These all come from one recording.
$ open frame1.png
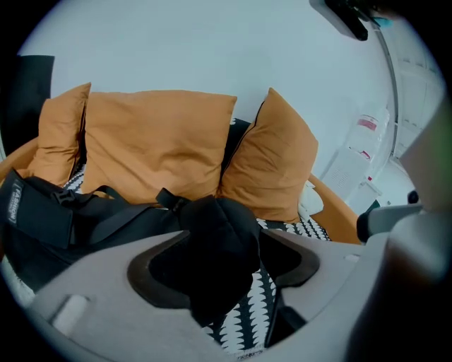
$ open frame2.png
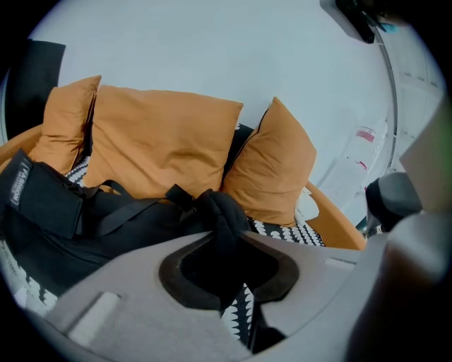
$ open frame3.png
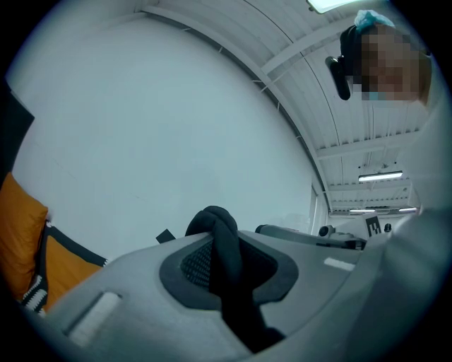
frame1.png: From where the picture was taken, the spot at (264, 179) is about 35.9 cm away.
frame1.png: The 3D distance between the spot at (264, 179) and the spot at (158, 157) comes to 33.3 cm.
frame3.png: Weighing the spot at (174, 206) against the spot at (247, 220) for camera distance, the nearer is the spot at (174, 206).
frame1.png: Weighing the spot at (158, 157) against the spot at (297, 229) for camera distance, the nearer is the spot at (158, 157).
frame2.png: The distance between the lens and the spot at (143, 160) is 24.4 cm.
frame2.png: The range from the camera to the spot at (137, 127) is 21.8 cm.
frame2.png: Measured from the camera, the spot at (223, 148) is 33.7 cm away.
